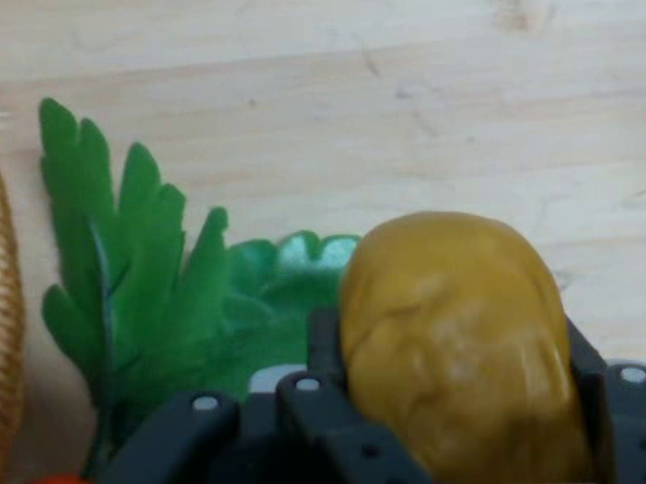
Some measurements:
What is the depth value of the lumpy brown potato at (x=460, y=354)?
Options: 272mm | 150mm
150mm
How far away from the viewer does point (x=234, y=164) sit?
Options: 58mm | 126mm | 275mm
275mm
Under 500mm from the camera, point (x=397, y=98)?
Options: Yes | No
Yes
